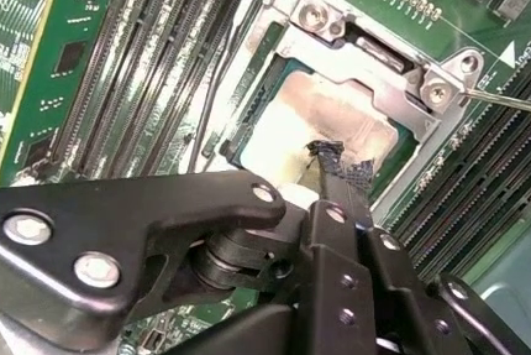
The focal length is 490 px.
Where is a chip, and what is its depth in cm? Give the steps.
Pixel: (71, 56)
Edge pixels: (62, 72), (78, 41)
Size in pixels = sqrt((78 - 62)^2 + (72 - 41)^2) = 35 px
Physical size ≈ 1.0 cm
Distance from the camera = focal length * physical size / size in pixels = 490 * 1.0 / 35 = 14.0 cm
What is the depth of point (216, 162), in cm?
17.0
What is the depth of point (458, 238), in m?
0.190
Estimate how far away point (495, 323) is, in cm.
11.5
